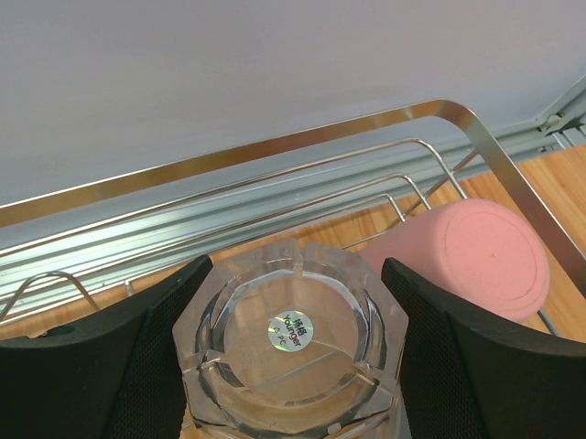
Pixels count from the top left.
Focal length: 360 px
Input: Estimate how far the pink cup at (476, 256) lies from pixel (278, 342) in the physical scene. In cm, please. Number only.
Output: 8.5
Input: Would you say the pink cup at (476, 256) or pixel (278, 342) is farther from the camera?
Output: pink cup at (476, 256)
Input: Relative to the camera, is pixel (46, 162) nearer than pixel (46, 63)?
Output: no
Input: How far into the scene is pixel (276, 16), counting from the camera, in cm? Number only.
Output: 19.1
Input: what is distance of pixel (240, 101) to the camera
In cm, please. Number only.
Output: 23.8
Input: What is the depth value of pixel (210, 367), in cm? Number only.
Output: 9.5
